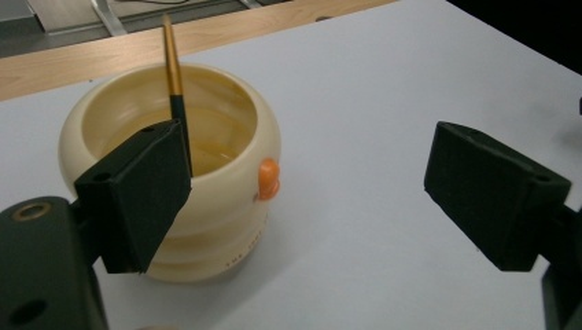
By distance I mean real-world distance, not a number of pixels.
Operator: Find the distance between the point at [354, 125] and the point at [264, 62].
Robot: Around 5 inches, point to point.
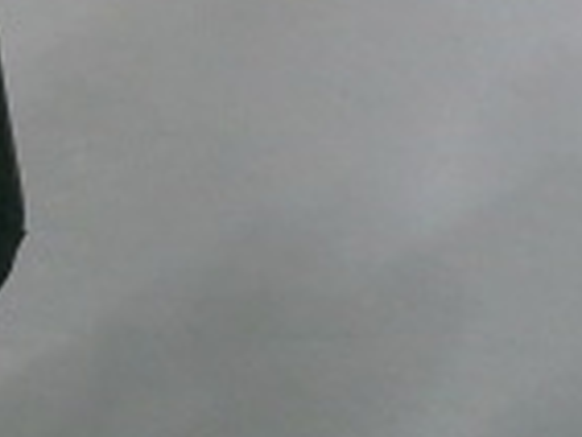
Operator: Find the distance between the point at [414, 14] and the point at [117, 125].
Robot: Around 2 inches, point to point.
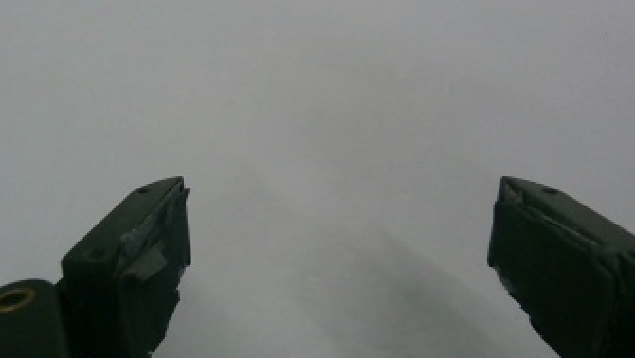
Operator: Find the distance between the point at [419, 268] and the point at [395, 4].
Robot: Around 5 inches, point to point.
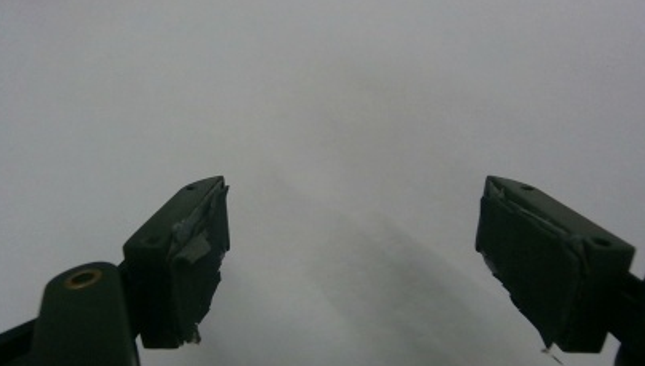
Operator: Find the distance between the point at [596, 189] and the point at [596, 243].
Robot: Around 4 inches, point to point.
